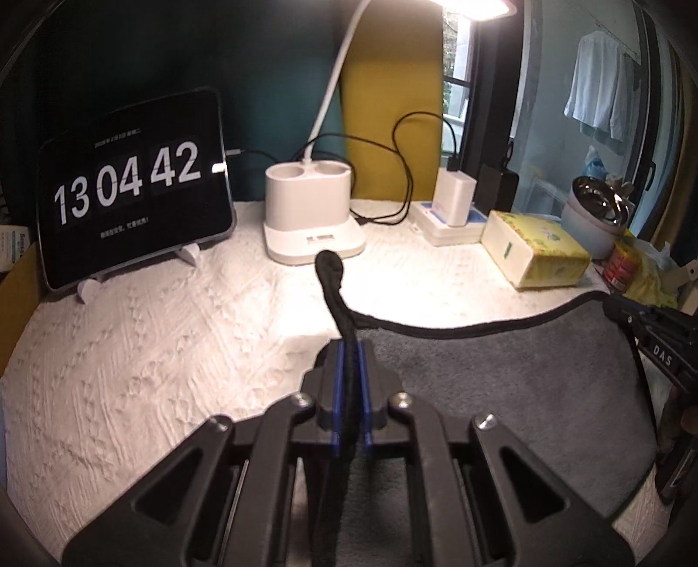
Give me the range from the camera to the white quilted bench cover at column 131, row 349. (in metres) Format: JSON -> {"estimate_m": 0.152}
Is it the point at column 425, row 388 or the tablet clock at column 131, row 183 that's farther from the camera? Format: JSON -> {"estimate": "tablet clock at column 131, row 183"}
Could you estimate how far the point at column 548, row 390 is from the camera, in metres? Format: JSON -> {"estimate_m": 0.133}
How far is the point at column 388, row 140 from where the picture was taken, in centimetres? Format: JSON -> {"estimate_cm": 28.2}
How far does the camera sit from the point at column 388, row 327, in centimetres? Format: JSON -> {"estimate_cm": 18.3}
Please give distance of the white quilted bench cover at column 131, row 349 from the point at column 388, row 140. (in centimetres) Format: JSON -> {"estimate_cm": 33.5}
